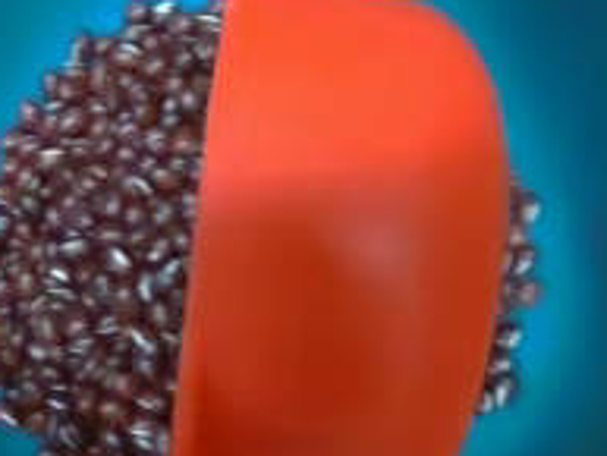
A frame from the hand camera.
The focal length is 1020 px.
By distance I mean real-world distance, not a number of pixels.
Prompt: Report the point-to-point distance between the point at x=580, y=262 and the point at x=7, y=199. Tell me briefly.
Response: ~0.126 m

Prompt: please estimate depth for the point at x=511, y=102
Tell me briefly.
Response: Looks like 0.231 m.

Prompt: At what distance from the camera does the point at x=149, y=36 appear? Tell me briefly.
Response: 0.239 m from the camera.

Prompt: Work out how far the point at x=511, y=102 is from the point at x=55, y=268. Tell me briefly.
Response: I'd say 0.106 m.

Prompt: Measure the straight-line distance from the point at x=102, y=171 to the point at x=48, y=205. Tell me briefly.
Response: 0.014 m or so.

